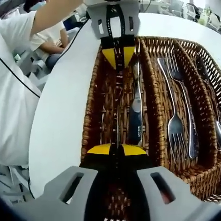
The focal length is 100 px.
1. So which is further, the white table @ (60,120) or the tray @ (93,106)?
the white table
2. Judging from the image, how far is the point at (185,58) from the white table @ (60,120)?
27.3 centimeters
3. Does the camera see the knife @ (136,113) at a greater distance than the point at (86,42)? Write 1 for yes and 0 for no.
0
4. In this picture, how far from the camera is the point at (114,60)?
15.7 centimeters
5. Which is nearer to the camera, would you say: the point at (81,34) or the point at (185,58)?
the point at (185,58)
